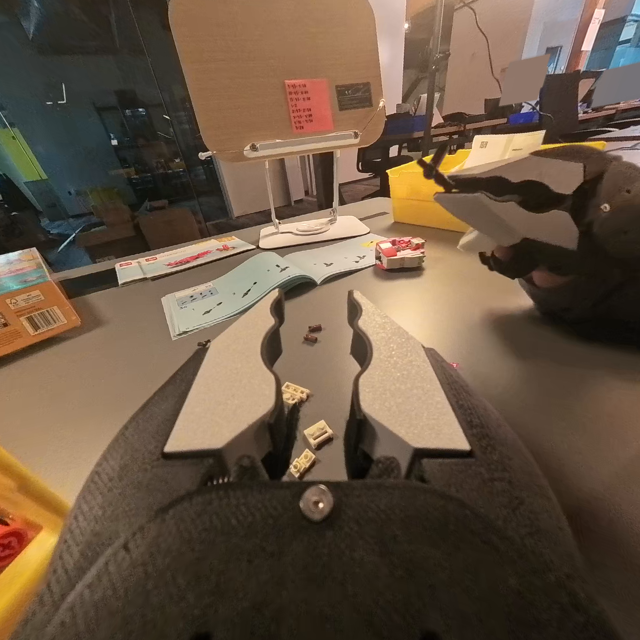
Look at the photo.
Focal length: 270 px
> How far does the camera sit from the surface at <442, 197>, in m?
0.185 m
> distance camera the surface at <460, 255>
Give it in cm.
40.7 cm
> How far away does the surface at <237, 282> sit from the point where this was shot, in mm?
388 mm
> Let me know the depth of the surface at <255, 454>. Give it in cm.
6.9 cm
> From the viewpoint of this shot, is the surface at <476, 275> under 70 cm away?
Yes
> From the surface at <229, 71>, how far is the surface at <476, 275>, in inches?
19.4 in
